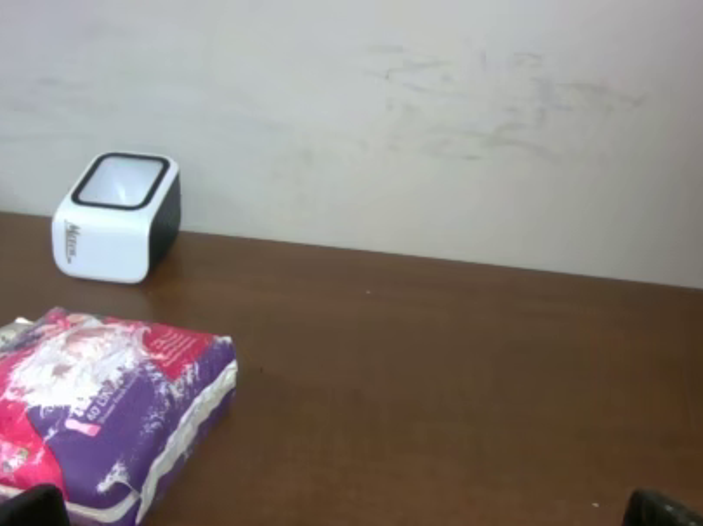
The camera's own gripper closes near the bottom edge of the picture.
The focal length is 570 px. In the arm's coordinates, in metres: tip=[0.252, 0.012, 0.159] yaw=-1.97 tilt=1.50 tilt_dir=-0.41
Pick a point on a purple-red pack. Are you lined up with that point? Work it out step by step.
Purple-red pack: at (78, 414)
Going straight down, the gripper lands: below the image
Error right in the image ~ -0.121 m
Error up in the image ~ 0.149 m
Image right, in the arm's axes = (cos(yaw), sin(yaw)) = (cos(-1.97), sin(-1.97)) = (-0.389, -0.921)
Image up, in the arm's axes = (-sin(yaw), cos(yaw)) = (0.921, -0.389)
Move = error right * image right + error up * image up = -0.121 * (-0.389, -0.921) + 0.149 * (0.921, -0.389) = (0.184, 0.053) m
Target = tip + move = (0.252, 0.012) + (0.184, 0.053) = (0.436, 0.065) m
Distance to move = sqrt(0.184**2 + 0.053**2) = 0.191 m
Lined up (within 0.02 m)? 0.191 >= 0.02, so no
